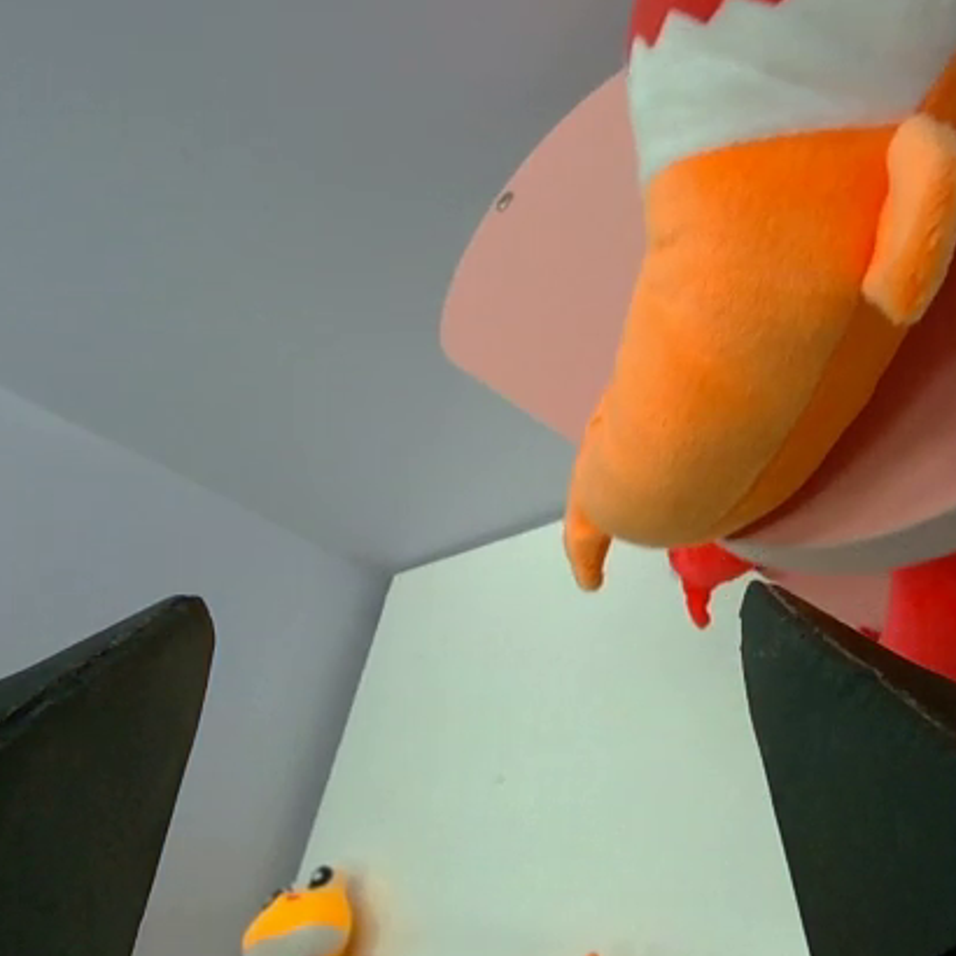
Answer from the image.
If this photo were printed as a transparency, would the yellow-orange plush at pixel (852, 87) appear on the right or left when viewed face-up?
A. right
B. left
A

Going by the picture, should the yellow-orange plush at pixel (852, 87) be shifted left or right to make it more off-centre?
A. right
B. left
A

